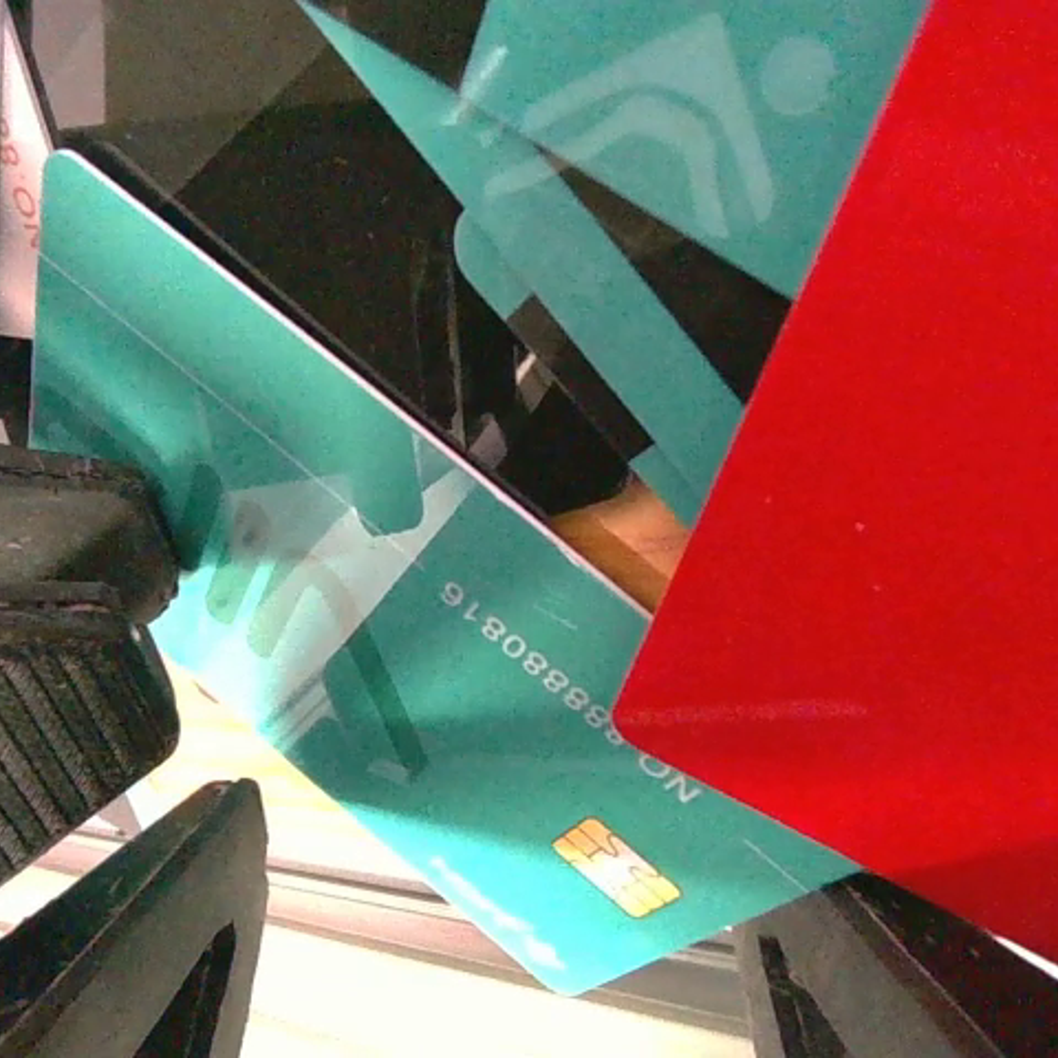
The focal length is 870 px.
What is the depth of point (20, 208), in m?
0.076
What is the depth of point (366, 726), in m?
0.090
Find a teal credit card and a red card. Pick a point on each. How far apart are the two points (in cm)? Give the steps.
Teal credit card: at (406, 633), depth ≈ 7.9 cm
Red card: at (926, 644), depth ≈ 5.2 cm
Difference across the image ≈ 3.4 cm
Depth difference = 7.9 - 5.2 = 2.7 cm
Total distance = sqrt(difference across the image^2 + depth difference^2) = sqrt(3.4^2 + 2.7^2) = 4.3 cm
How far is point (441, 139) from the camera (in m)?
0.053
